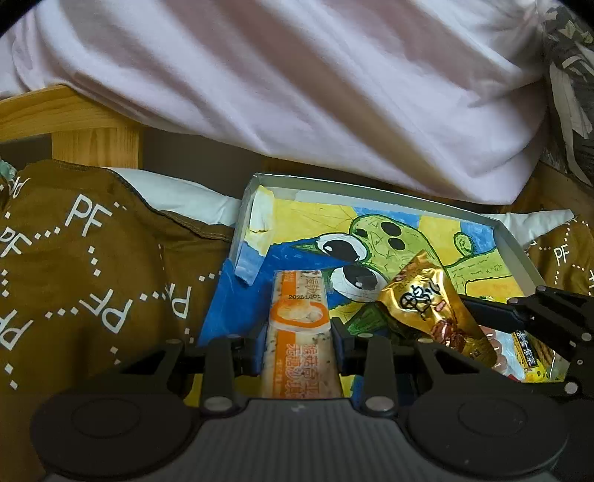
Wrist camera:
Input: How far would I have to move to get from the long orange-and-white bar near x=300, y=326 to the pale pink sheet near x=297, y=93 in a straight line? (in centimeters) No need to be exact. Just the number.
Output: 22
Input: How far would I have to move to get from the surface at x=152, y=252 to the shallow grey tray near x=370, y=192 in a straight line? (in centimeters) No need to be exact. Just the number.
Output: 24
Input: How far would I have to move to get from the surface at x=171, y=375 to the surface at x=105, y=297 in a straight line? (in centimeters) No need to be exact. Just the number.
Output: 12
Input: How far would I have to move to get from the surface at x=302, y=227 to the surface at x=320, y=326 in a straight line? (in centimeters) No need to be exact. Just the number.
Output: 16
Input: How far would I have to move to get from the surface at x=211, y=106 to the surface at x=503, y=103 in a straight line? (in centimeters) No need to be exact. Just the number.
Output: 48
